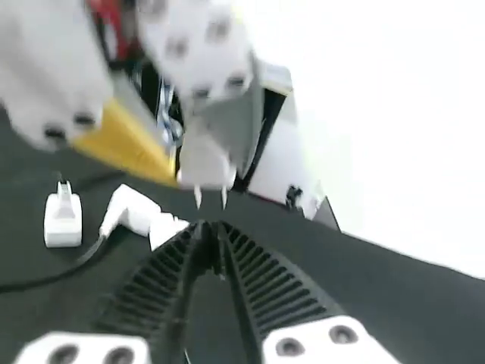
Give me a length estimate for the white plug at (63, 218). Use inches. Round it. about 2 in
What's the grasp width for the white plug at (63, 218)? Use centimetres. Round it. about 3 cm
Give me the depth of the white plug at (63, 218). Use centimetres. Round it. about 30 cm
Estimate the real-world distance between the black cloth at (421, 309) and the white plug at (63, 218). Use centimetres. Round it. about 40 cm
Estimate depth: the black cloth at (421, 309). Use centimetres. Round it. about 41 cm
